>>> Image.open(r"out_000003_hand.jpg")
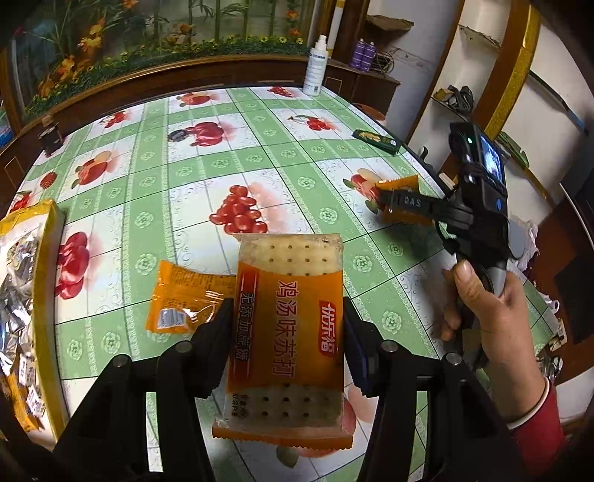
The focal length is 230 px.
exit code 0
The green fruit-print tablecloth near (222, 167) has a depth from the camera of 28 cm.
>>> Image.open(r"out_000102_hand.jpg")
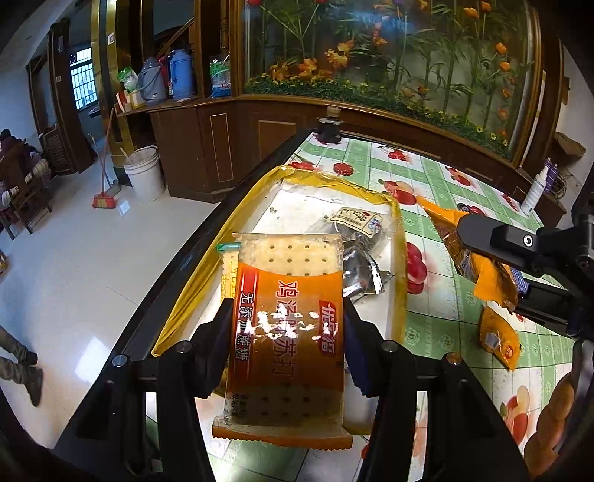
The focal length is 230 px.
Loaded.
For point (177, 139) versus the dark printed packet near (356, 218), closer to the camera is the dark printed packet near (356, 218).
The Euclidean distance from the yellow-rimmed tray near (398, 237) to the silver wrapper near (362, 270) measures 9 cm.
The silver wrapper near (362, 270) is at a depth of 20 cm.
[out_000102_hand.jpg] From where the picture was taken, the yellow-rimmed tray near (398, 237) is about 25 cm away.
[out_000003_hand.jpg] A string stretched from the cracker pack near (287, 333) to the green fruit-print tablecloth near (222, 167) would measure 25 cm.
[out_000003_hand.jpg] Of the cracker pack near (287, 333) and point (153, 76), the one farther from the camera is point (153, 76).
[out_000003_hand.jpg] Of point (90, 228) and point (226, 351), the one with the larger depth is point (90, 228).
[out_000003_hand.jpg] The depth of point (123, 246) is 20 cm.
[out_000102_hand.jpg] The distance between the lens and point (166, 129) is 124 cm.
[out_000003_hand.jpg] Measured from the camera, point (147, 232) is 21 cm away.
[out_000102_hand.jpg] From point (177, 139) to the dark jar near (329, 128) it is 119 cm.
